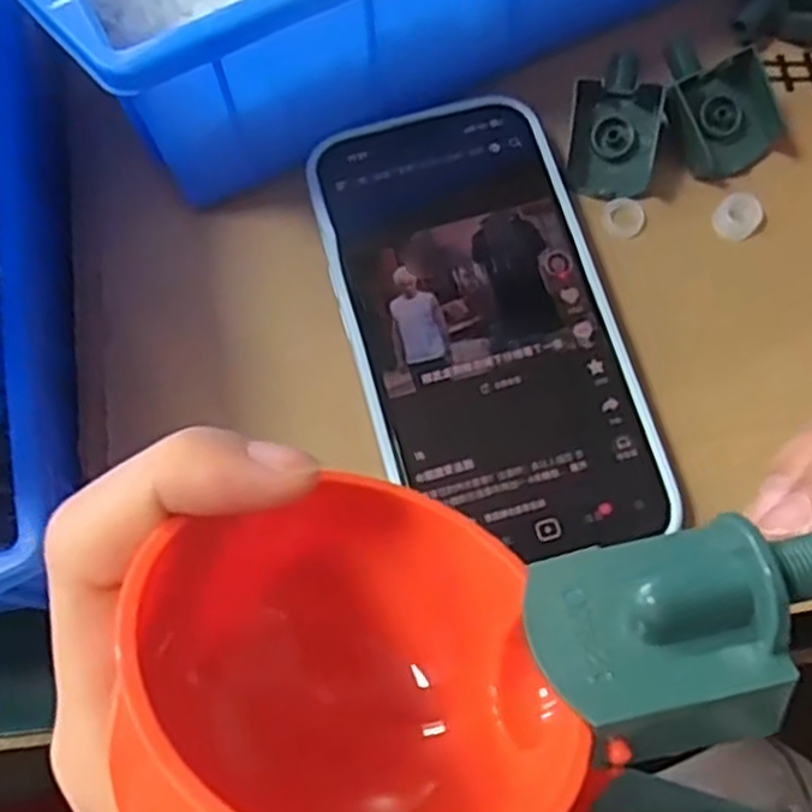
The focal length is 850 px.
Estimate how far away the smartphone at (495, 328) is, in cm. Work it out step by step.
Edges: (409, 115), (557, 556)
Actual size across the view ≈ 13.6 cm
Size in pixels = √((557 − 409)² + (556 − 115)²) = 465 px
Distance from the camera = focal length × actual size ÷ size in pixels = 850 × 13.6 ÷ 465 = 24.9 cm
